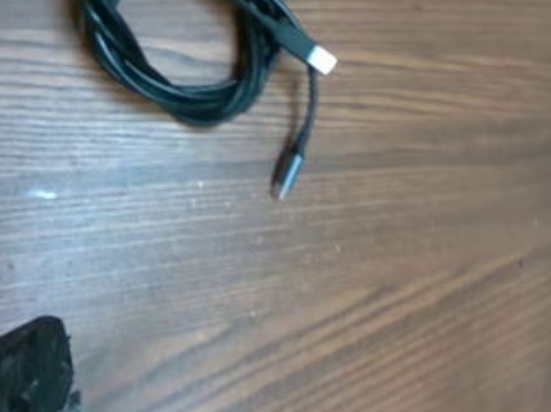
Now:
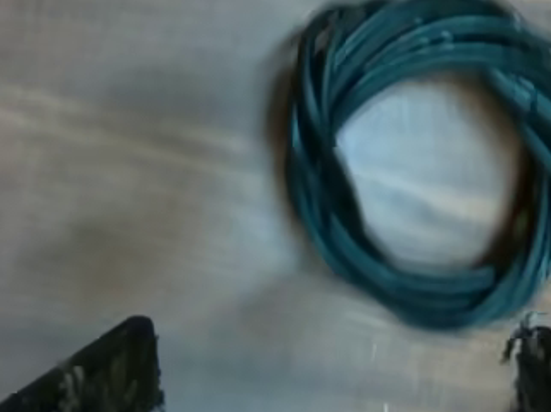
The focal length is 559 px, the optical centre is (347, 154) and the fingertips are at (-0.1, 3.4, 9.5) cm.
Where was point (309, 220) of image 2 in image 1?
[113, 68]
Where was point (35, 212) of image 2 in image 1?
out of view
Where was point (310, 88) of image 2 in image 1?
out of view
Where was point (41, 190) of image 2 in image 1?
out of view
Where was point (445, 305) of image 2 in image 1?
[214, 105]
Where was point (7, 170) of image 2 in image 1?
out of view
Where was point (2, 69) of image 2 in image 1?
out of view
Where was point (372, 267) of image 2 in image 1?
[162, 88]
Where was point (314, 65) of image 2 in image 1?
out of view
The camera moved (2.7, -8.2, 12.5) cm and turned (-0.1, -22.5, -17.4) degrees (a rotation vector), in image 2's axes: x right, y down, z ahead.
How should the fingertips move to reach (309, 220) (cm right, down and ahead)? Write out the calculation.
Match in image 1: (113, 68)
Lens distortion: small
Corrected for the turn = (113, 68) rotated by (0.1, 22.5, 17.4) degrees = (375, 43)
Shift in y = 43 − 220 = -177 px
Pixels from centre = 43 − 154 = -111 px
Depth = (focal length × move down − pixels from centre × move ahead) / shift = (559 × (-8.2) − (-111) × 12.5) / (-177) = (-4583.8 − (-1387.5)) / (-177) = -3196.3 / (-177) = 18.1 cm
Right of the camera = (x − centre x) × depth / focal length = (309 − 347) × 18.1 / 559 = -1.2 cm
Down from the camera = (y − centre y) × depth / focal length = (220 − 154) × 18.1 / 559 = 2.1 cm
Offset = (right, down, depth) − fingertips = (-1.2, 2.1, 18.1) − (-0.1, 3.4, 9.5) = (-1.1, -1.3, 8.6) cm
Between the fingers? no
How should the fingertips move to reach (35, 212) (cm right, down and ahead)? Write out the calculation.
Match in image 1: out of view, so can't triangulate
Estimated depth ≈ 17.7 cm
Right of the camera = (x − centre x) × depth / focal length = (35 − 347) × 17.7 / 559 = -9.9 cm
Down from the camera = (y − centre y) × depth / focal length = (212 − 154) × 17.7 / 559 = 1.8 cm
Offset = (right, down, depth) − fingertips = (-9.9, 1.8, 17.7) − (-0.1, 3.4, 9.5) = (-9.8, -1.6, 8.2) cm
Between the fingers? no
